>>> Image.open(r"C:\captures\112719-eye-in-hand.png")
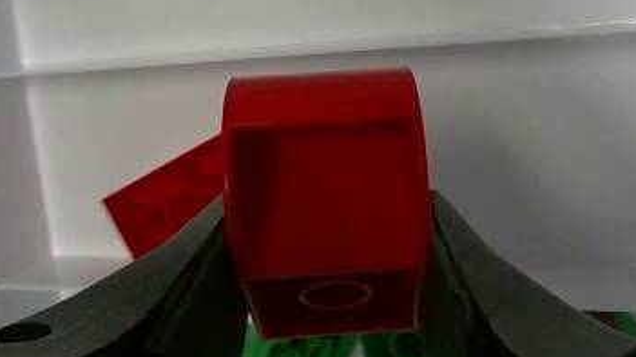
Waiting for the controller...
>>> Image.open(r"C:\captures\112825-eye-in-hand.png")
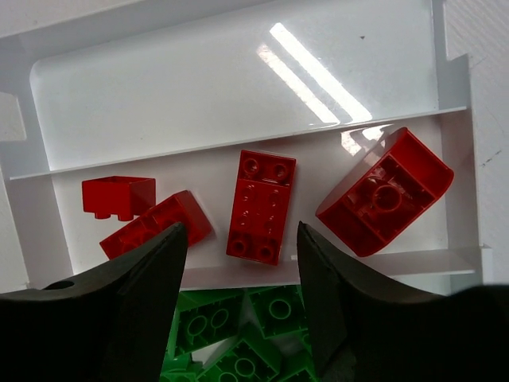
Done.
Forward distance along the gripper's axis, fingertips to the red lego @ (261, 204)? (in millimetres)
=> 27
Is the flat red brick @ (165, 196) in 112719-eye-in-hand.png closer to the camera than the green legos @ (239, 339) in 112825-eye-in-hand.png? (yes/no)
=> no
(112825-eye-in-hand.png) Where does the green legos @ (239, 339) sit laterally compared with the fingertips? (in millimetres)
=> left by 3
